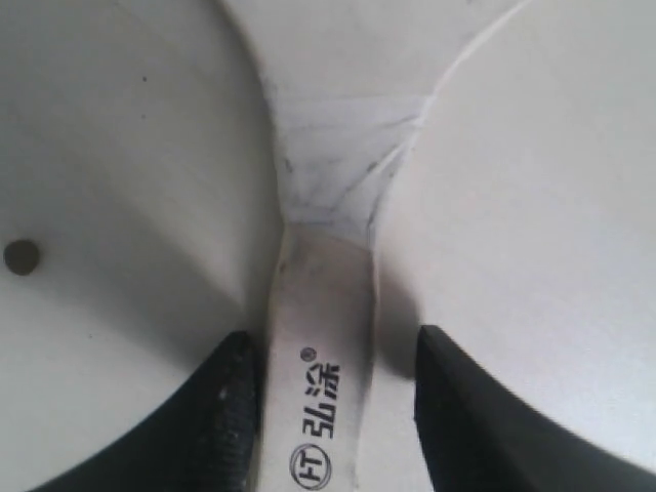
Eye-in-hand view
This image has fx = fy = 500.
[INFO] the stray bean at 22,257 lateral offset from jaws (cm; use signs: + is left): 7
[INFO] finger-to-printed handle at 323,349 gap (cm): 1
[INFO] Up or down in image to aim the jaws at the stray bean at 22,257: up
